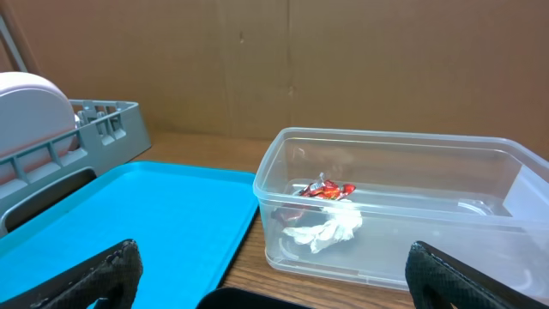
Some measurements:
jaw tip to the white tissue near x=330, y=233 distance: 197 mm
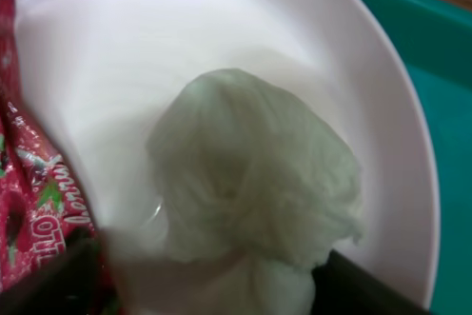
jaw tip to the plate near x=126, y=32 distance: 78 mm
